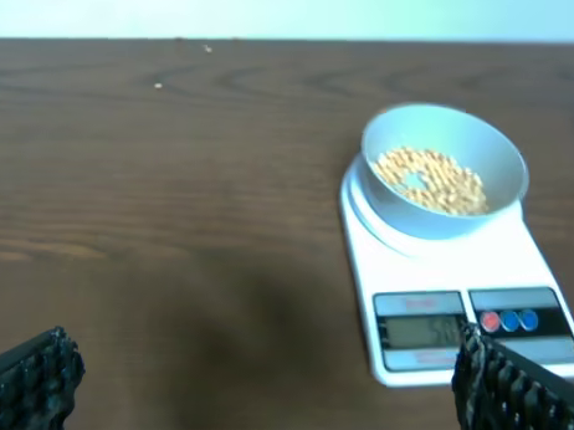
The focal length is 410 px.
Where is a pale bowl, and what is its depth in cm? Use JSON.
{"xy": [444, 168], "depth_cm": 33.9}
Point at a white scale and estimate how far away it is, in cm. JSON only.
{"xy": [454, 303], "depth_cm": 29.2}
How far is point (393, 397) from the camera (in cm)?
26.9
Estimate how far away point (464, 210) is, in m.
0.306
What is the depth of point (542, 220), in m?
0.371
